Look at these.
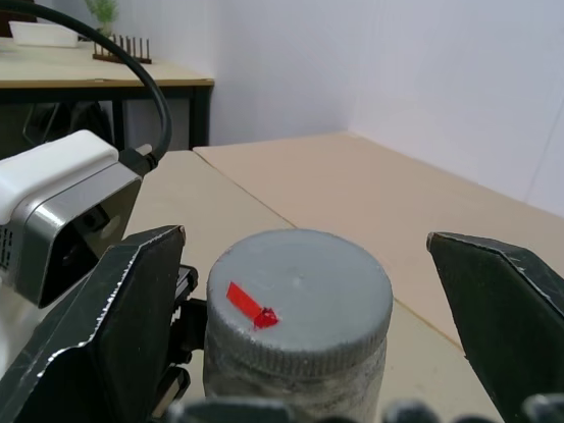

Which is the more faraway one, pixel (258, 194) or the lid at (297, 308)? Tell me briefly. Pixel (258, 194), it's more distant.
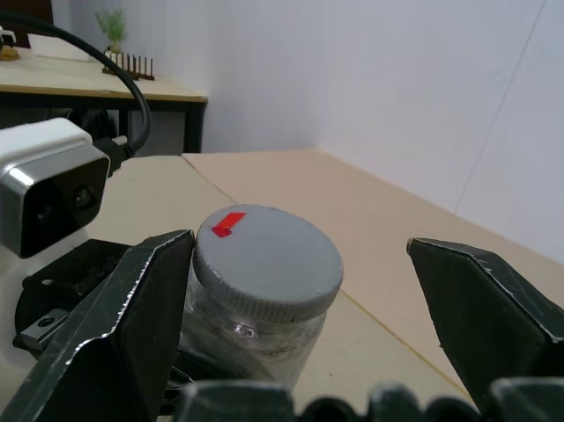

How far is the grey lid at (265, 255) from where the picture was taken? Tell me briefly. The grey lid at (265, 255) sits about 10.1cm away.
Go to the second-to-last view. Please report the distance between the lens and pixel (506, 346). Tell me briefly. Looks like 7.5cm.
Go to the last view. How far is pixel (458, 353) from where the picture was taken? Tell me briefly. About 7.8cm from the camera.
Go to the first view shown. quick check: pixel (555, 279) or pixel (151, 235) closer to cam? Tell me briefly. Pixel (555, 279) is nearer.
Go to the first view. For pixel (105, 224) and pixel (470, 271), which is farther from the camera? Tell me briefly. I think pixel (105, 224).
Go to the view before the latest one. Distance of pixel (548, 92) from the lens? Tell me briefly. Depth: 60.4cm.
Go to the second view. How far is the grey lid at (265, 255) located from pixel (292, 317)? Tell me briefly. ~1.9cm
